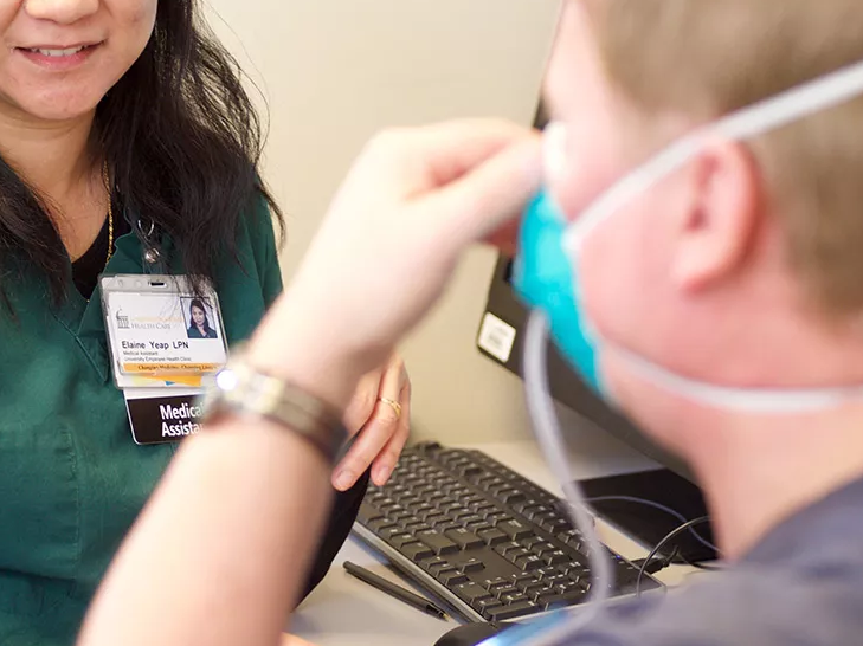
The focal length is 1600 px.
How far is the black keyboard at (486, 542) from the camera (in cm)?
174.1
